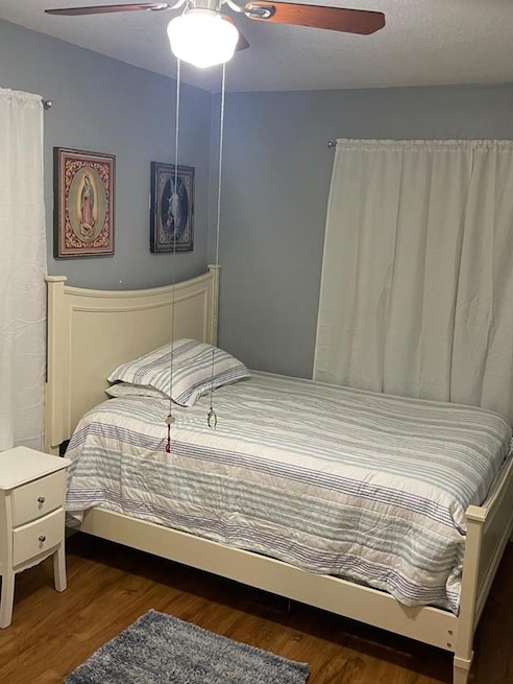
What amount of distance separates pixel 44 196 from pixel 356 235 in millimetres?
1747

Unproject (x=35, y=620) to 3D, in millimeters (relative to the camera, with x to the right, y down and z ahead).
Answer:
(-911, 1150, 2877)

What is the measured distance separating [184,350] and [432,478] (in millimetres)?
1713

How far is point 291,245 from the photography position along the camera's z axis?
417 centimetres

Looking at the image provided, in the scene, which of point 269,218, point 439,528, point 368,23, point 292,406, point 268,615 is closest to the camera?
point 368,23

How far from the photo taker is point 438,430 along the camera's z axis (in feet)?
10.5

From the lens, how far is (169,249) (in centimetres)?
406

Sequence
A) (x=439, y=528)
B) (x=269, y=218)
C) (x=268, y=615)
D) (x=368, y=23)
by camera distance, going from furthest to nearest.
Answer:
(x=269, y=218) → (x=268, y=615) → (x=439, y=528) → (x=368, y=23)

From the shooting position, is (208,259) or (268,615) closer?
(268,615)

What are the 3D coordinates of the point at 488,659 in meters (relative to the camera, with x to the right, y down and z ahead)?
(0.93, 1.26, 2.72)

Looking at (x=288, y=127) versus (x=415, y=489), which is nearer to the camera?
(x=415, y=489)

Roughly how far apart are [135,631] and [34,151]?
2.09 metres

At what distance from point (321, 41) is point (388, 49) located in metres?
0.31

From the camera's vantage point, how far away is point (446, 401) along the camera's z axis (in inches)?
148

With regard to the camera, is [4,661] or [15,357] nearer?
[4,661]

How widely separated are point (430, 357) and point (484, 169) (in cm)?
106

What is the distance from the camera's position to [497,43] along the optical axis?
2695 millimetres

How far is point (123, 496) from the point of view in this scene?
3.15 m

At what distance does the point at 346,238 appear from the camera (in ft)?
13.0

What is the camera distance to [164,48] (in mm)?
3150

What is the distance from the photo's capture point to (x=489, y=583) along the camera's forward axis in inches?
110

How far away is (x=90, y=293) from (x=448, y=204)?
6.44 ft

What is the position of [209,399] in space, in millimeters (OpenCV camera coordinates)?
(-248, 299, 3567)
